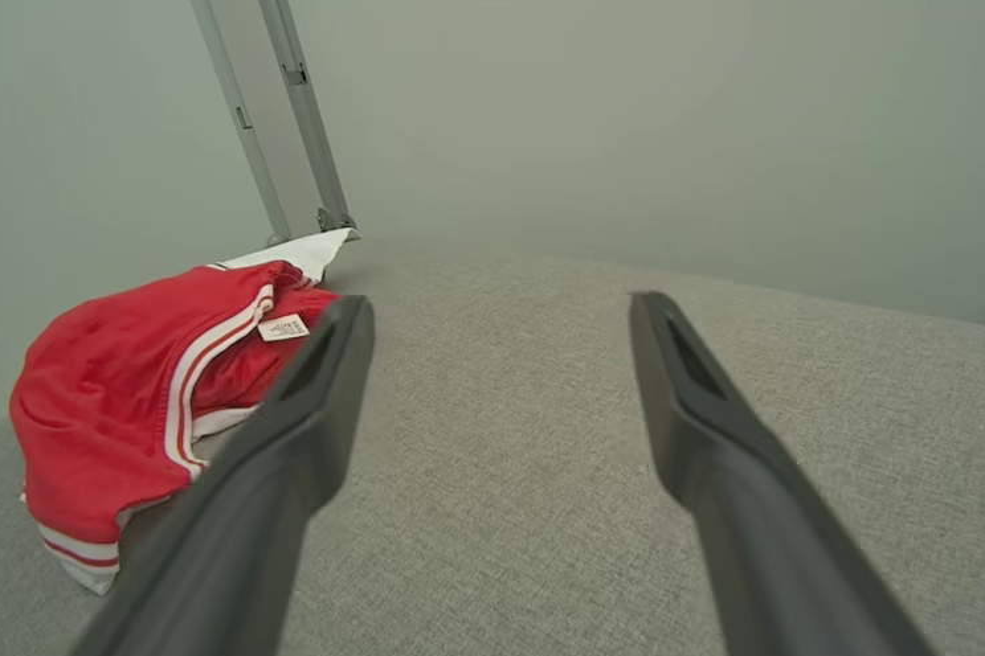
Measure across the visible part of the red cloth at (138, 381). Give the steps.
Physical span ~ 15.7 cm
Endpoints: (31, 512), (230, 270)
Span in the image = sqrt((230 - 31)**2 + (512 - 270)**2) = 313 px
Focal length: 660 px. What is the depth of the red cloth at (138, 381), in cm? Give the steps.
Depth = focal length * physical span / span in the image = 660 * 15.7 / 313 = 33.1 cm
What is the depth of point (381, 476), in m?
0.301
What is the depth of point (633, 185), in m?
0.693
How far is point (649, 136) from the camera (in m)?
0.661
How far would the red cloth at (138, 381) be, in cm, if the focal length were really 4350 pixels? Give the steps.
Depth = focal length * physical span / span in the image = 4350 * 15.7 / 313 = 218.2 cm
